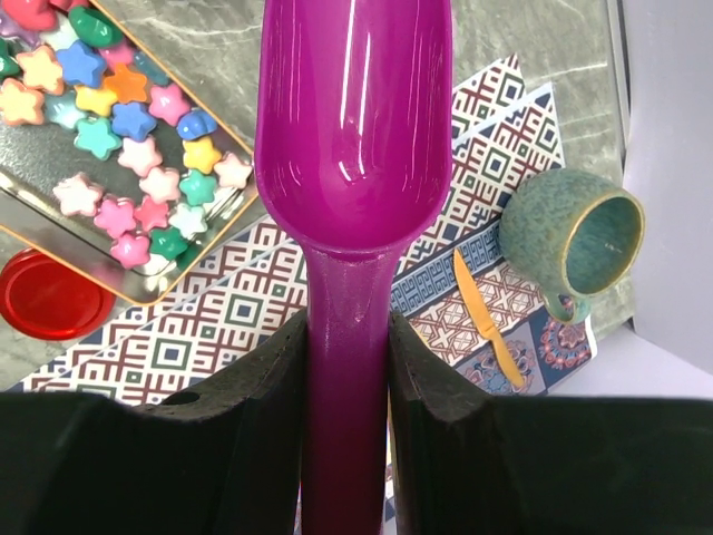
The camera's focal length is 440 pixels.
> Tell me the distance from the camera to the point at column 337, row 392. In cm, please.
11.3 centimetres.
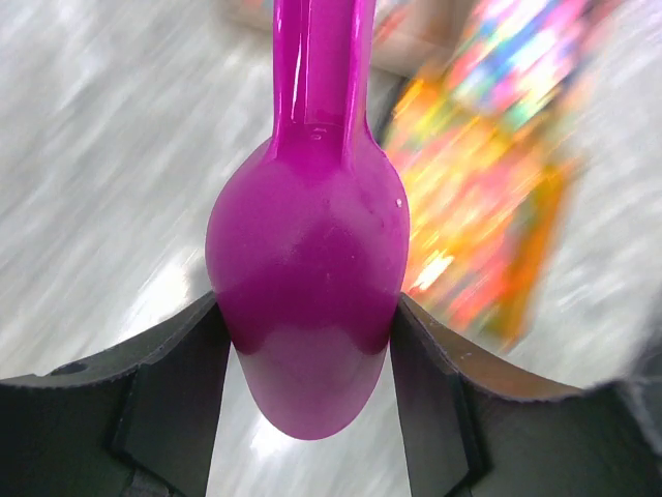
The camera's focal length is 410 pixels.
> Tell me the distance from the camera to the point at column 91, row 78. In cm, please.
28.9 centimetres.
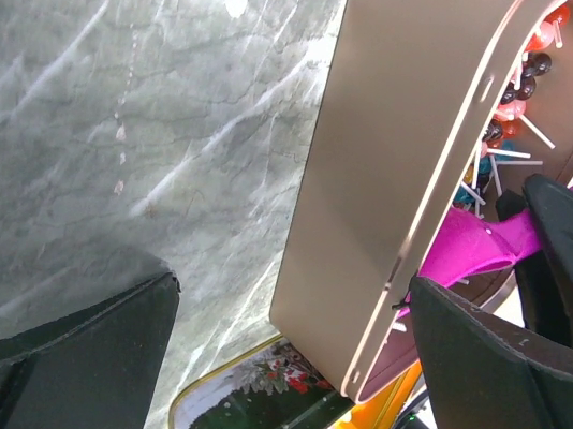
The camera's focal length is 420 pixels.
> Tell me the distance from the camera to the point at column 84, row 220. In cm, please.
11.8 centimetres.
